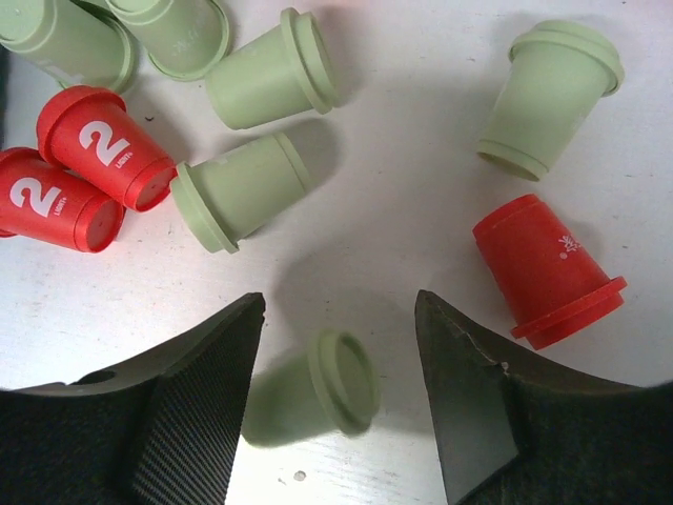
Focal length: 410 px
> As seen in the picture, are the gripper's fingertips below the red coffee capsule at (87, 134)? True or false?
True.
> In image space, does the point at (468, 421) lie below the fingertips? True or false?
True.
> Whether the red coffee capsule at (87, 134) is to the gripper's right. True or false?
False.
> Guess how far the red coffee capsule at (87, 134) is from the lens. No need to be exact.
145 millimeters.
